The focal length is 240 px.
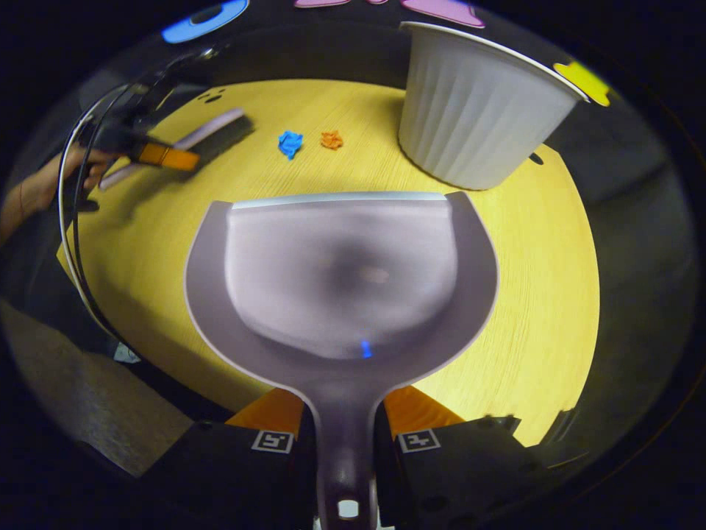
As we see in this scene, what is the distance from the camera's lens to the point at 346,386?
11.0 cm

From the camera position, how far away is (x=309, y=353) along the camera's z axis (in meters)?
0.146

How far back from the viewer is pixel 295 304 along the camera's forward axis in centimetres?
16.0

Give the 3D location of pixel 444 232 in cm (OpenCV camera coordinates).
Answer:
(7.0, -2.8, 16.8)

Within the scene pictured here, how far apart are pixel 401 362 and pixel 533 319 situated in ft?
0.648

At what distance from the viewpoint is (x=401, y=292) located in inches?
6.34

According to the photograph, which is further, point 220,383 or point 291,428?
point 220,383

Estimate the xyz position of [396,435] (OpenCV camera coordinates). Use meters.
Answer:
(0.018, 0.076, 0.068)

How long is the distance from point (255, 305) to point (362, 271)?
3.26 inches

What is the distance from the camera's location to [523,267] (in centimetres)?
23.2

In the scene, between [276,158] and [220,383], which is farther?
[276,158]

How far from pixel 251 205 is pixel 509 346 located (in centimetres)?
29.5

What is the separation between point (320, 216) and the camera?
17.1 centimetres

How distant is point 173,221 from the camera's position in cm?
25.2

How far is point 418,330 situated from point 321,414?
0.295ft

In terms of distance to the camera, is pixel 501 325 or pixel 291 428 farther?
pixel 501 325

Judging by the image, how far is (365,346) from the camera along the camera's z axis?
0.149m
